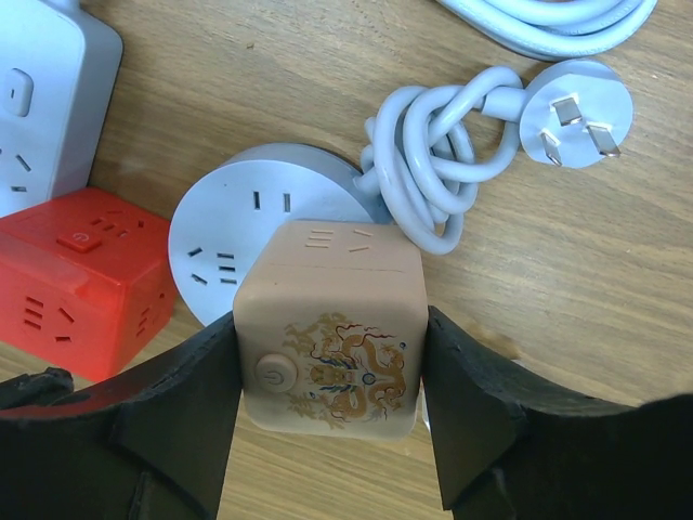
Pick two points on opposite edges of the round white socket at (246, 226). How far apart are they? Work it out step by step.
Real span ≈ 9.3 cm
Edge pixels: (171, 268), (352, 167)
Span in the image = √((352 - 171)² + (268 - 167)²) = 207 px
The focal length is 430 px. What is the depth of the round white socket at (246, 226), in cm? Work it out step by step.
Depth = focal length · real span / span in the image = 430 · 9.3 / 207 = 19.3 cm
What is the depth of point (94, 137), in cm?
20.0
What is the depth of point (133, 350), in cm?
20.1
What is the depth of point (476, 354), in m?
0.099
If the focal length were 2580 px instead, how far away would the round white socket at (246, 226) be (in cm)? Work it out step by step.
Depth = focal length · real span / span in the image = 2580 · 9.3 / 207 = 115.9 cm
